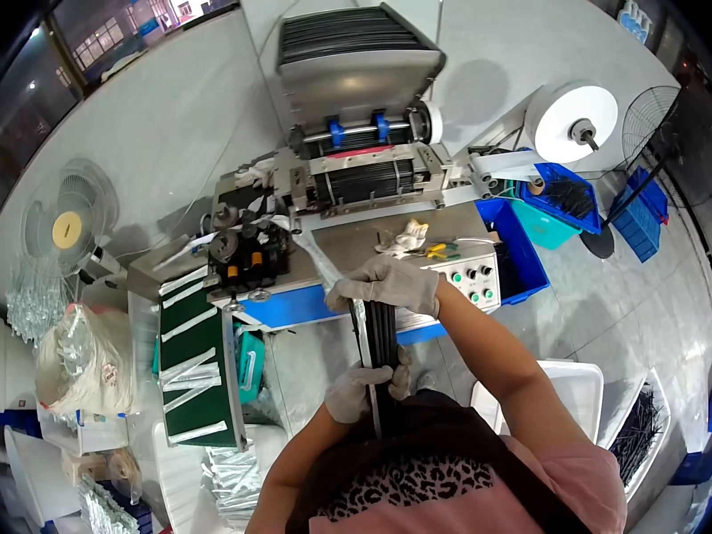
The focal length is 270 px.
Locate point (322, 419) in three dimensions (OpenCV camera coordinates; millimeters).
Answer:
(-49, 218, 345)

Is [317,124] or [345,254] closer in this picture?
[317,124]

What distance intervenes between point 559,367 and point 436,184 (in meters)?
0.734

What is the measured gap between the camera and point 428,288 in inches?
12.35

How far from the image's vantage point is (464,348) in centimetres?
31.9

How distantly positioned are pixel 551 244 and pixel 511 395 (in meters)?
1.427

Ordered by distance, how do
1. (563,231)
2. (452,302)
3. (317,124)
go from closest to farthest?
1. (452,302)
2. (317,124)
3. (563,231)

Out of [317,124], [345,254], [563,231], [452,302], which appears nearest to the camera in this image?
[452,302]

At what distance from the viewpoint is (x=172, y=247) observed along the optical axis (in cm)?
79.3

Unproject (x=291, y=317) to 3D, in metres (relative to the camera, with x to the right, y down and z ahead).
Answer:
(-0.330, 0.257, 1.352)

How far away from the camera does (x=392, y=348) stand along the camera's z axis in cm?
34.1

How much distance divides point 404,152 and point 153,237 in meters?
1.332

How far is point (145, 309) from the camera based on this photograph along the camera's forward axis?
104.0 centimetres

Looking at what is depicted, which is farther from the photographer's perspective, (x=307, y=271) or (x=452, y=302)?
(x=307, y=271)

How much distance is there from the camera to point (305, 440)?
1.079 feet

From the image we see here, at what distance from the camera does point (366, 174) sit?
0.678 m

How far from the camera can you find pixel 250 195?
0.913 meters

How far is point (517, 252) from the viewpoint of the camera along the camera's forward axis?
49.51 inches

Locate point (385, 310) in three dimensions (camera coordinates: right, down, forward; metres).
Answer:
(0.037, 0.055, 0.343)

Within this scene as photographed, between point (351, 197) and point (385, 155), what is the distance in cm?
15.4

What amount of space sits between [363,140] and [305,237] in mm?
328

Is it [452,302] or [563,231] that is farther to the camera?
[563,231]

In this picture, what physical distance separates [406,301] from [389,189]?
1.553 feet
